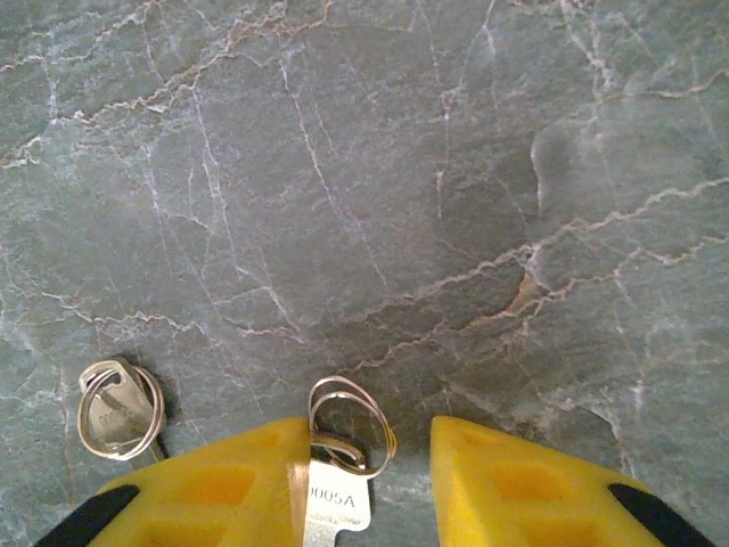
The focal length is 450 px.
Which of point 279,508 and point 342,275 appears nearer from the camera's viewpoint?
point 279,508

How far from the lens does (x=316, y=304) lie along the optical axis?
96 mm

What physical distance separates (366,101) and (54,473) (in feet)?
0.43

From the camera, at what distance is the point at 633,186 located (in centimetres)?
7.8

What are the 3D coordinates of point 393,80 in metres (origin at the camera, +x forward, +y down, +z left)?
(0.085, -0.036, -0.005)

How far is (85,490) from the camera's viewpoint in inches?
4.82

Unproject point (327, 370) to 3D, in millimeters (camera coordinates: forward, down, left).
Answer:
(98, 22, 9)

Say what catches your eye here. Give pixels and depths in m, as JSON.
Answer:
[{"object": "key", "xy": [341, 496], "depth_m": 0.100}]

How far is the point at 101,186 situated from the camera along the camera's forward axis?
10.6 cm

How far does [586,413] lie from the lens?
0.281 feet

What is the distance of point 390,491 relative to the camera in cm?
9.9

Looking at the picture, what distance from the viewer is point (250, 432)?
0.269ft

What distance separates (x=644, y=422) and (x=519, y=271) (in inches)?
1.44

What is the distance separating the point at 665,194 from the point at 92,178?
12.2cm

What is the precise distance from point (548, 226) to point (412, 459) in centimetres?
5.6

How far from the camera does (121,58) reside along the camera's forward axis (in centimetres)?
10.0
